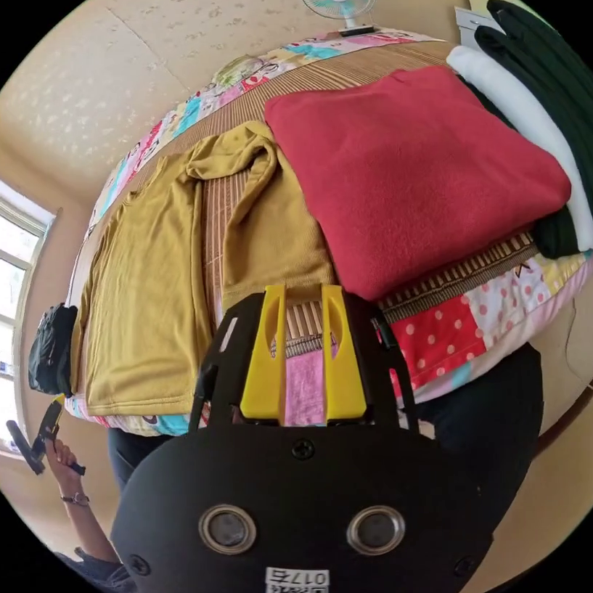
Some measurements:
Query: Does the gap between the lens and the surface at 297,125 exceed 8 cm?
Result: Yes.
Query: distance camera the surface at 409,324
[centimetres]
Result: 17.6 cm.
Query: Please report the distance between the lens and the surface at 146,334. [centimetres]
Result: 30.3 cm.
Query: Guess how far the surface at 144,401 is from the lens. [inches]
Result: 10.4 in.
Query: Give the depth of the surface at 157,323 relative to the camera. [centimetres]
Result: 30.0 cm.
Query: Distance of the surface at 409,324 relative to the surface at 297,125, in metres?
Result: 0.260 m.
